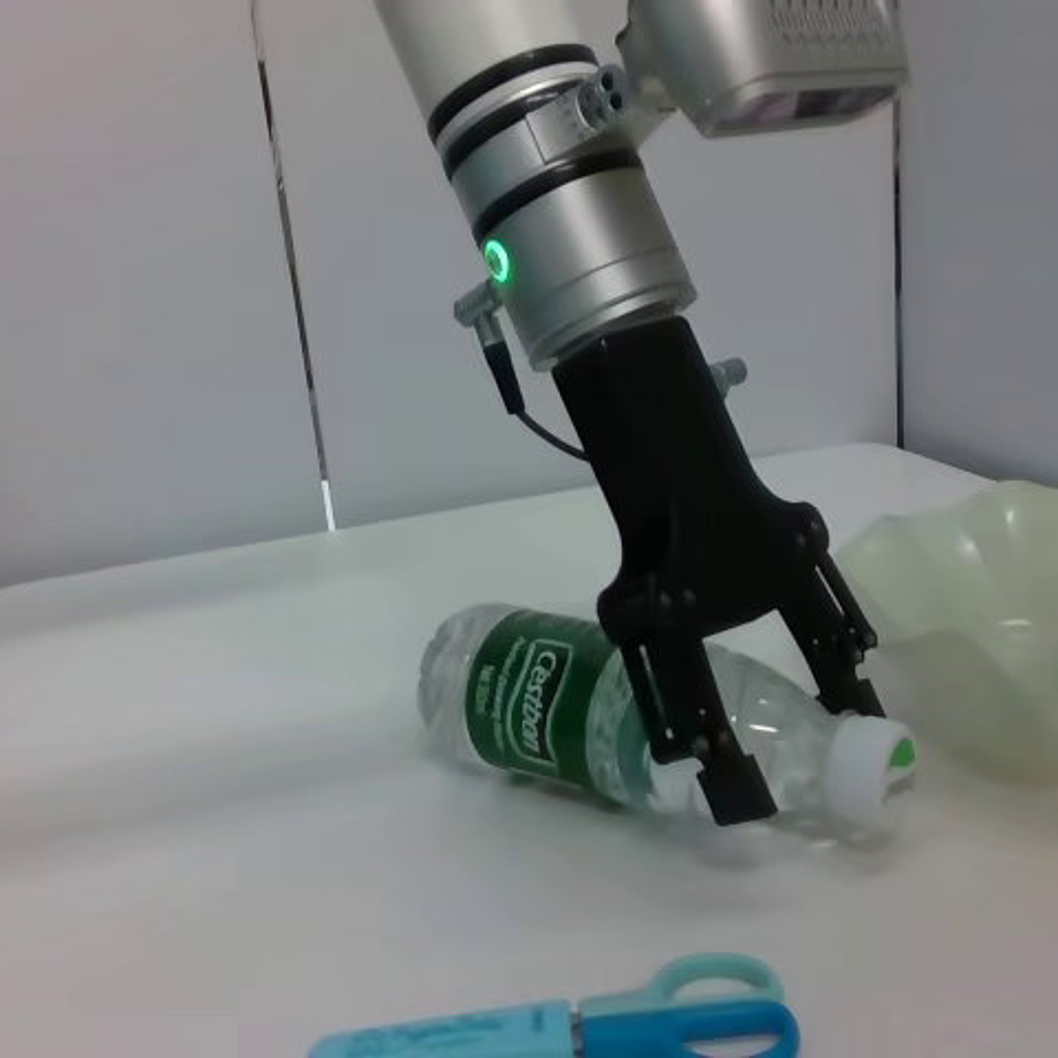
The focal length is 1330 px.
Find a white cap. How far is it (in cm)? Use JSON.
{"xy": [869, 772], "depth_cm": 40.1}
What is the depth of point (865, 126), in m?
0.877
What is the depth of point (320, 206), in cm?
81.2
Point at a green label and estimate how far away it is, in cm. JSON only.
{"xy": [536, 666], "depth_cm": 46.0}
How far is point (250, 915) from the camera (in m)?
0.425
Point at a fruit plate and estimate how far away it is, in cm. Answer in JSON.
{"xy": [977, 589], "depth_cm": 56.2}
